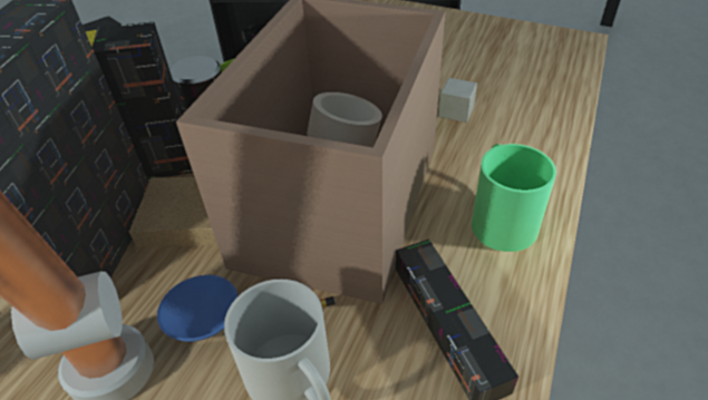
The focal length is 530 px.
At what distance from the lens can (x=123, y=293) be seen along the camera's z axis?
647mm

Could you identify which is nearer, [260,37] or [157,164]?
[260,37]

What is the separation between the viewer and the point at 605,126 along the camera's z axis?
2.284 meters

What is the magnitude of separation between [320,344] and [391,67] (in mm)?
404

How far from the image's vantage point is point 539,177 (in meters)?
0.661

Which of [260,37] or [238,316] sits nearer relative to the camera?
[238,316]

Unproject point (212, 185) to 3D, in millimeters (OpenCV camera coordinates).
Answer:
(-145, -15, 563)

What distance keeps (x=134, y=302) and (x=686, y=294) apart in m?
1.666

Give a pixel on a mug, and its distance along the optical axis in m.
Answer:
(277,333), 0.585 m

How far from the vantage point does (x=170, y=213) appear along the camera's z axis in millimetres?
696

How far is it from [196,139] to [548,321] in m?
0.424

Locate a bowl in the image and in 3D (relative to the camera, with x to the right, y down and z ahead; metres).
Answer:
(196, 308), at (-0.178, 0.124, 0.622)

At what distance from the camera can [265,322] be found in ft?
1.850

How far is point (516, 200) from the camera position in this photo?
0.602m

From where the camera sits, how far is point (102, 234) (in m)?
0.641

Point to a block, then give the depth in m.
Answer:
(457, 99), 0.842 m

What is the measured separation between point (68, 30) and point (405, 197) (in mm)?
395

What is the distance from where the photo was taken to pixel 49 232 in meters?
0.552

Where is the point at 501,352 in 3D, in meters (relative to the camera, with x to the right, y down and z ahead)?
(0.148, 0.153, 0.523)
